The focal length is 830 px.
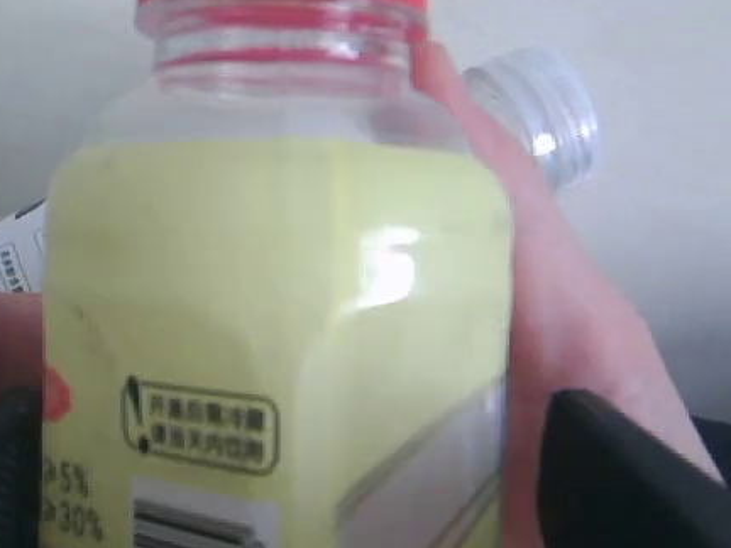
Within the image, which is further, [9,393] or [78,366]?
[9,393]

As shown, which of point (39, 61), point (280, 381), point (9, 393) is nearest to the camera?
point (280, 381)

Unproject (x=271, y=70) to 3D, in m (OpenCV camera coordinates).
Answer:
(-0.010, -0.022, 0.089)

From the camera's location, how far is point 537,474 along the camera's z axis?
0.125 m

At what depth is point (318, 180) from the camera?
3.20 inches

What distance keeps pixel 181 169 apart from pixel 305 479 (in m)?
0.033

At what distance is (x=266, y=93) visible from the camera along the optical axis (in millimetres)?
89

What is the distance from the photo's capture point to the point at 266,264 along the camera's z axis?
0.260 ft

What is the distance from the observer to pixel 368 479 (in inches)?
3.32

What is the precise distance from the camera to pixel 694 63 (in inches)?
10.76

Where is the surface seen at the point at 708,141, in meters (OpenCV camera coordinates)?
(0.108, -0.042, 0.274)

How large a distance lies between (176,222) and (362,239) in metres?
0.018

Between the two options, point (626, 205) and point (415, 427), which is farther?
point (626, 205)

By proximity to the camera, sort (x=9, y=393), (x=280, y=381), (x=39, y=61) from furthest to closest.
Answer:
1. (x=39, y=61)
2. (x=9, y=393)
3. (x=280, y=381)

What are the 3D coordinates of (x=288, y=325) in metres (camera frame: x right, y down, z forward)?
(-0.007, 0.005, 0.079)

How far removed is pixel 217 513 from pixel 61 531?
2.1 cm

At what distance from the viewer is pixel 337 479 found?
8.3 centimetres

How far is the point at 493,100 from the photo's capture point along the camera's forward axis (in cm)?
21.6

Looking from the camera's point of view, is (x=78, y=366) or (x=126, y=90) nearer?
(x=78, y=366)

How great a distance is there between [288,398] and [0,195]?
0.625 feet

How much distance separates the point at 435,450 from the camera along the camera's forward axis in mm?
90
